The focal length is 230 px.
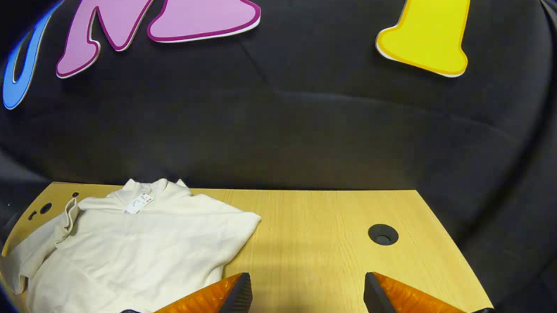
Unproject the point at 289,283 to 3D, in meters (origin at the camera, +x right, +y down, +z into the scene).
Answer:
(0.011, 0.185, 0.249)

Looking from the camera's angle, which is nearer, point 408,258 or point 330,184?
point 408,258

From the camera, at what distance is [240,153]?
0.390 meters

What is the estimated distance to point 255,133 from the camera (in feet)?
1.182

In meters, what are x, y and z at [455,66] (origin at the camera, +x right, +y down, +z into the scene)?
(0.271, -0.177, 0.250)

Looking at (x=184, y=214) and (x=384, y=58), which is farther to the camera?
(x=184, y=214)

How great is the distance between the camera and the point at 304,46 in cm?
26.4

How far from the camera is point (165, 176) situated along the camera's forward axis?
435 millimetres

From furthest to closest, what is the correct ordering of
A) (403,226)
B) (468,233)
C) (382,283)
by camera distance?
(468,233) > (403,226) > (382,283)

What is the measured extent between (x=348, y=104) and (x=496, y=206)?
465 millimetres

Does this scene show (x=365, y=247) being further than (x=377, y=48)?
Yes

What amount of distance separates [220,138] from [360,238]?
0.298 meters

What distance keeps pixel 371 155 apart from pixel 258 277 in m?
0.303

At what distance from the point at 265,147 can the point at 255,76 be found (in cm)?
13.9

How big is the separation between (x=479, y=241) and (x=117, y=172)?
2.980 feet

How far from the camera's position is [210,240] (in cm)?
30.1

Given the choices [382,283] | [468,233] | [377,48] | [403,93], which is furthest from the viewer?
[468,233]

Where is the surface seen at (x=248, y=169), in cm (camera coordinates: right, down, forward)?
(-5.5, 2.8, 41.8)

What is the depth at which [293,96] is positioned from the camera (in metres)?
0.314

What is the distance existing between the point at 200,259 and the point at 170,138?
23.2 centimetres

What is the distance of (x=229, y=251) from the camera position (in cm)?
28.7

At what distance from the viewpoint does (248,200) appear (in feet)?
1.389

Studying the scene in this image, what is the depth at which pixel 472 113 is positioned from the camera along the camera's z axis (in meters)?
0.308
